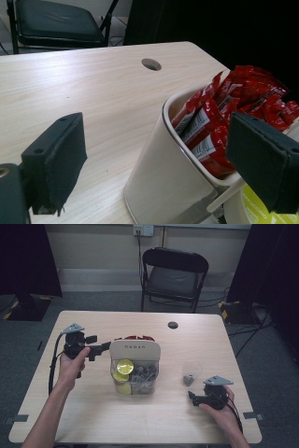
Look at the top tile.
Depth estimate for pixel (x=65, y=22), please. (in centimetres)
About 96.8 cm.
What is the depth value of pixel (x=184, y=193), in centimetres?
About 14.3 cm.
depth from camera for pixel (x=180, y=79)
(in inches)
About 18.5 in.
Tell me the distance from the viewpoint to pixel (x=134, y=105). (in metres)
About 0.355 m.
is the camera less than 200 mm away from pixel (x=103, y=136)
No.
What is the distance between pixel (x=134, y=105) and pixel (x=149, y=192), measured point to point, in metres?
About 0.195 m.
